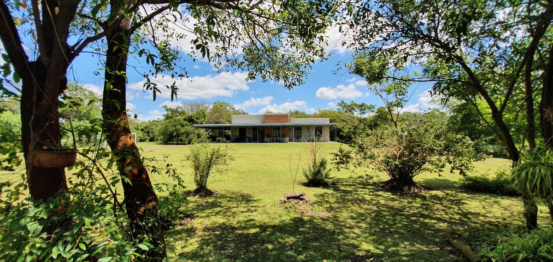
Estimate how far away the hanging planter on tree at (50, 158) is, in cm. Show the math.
Edge pixels: (30, 158), (76, 159)
Actual span ~ 29.3 cm
Span in pixels = sqrt((76 - 30)**2 + (159 - 158)**2) = 46 px
Focal length ~ 240 px
Distance = focal length * actual span / span in pixels = 240 * 29.3 / 46 = 152.9 cm
